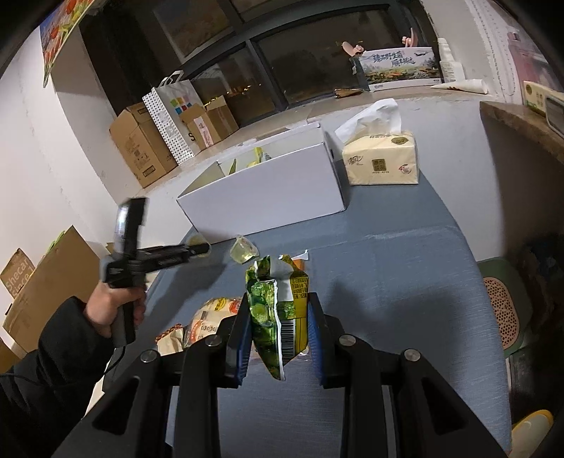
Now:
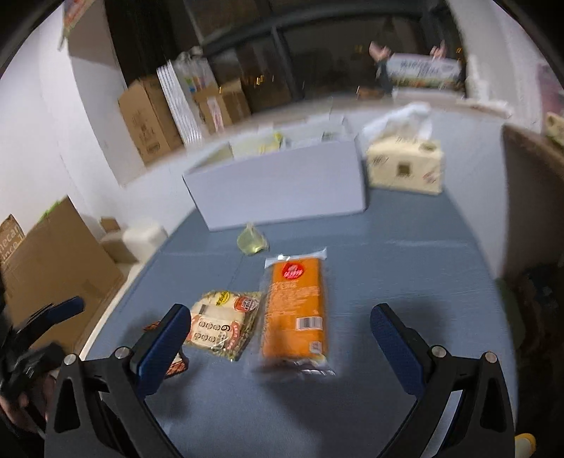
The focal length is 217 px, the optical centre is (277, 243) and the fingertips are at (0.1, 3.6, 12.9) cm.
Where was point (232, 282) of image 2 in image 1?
[228, 289]
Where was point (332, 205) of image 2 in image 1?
[313, 209]
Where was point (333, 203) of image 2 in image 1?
[314, 206]
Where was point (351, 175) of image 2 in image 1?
[327, 179]
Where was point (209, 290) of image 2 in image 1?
[209, 298]
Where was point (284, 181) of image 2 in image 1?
[266, 193]
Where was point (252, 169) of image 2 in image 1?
[236, 186]
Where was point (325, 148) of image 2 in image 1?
[300, 157]
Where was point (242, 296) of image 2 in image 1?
[236, 300]
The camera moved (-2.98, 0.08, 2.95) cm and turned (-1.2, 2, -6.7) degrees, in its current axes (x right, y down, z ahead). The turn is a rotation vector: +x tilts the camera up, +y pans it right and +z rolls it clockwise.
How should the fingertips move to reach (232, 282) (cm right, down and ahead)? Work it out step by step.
Same point in image 1: (228, 289)
Lens distortion: small
With the camera's turn undone = (228, 289) rotated by (1.2, -2, 6.7) degrees = (215, 278)
Parallax in x = 215 - 232 = -17 px
Pixels from centre = 215 - 277 = -62 px
Depth = (focal length · move right - pixels from centre · move ahead) / parallax = (217 · (-2.98) - (-62) · 2.95) / (-17) = (-646.66 - (-182.9)) / (-17) = -463.76 / (-17) = 27.3 cm
Right of the camera ≈ -5.9 cm
Down from the camera ≈ 5.0 cm
Offset = (right, down, depth) - fingertips = (-5.9, 5.0, 27.3) - (0.1, 3.6, 12.9) = (-6.0, 1.4, 14.4) cm
Between the fingers? no
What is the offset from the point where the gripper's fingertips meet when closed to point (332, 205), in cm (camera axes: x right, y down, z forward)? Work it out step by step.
Same point in image 1: (313, 209)
Lens distortion: small
With the camera's turn undone = (313, 209) rotated by (1.2, -2, 6.7) degrees = (309, 209)
Parallax in x = 309 - 332 = -23 px
Pixels from centre = 309 - 277 = 32 px
Depth = (focal length · move right - pixels from centre · move ahead) / parallax = (217 · (-2.98) - 32 · 2.95) / (-23) = (-646.66 - 94.4) / (-23) = -741.06 / (-23) = 32.2 cm
Right of the camera ≈ 8.3 cm
Down from the camera ≈ -5.9 cm
Offset = (right, down, depth) - fingertips = (8.3, -5.9, 32.2) - (0.1, 3.6, 12.9) = (8.2, -9.5, 19.3) cm
Between the fingers? no
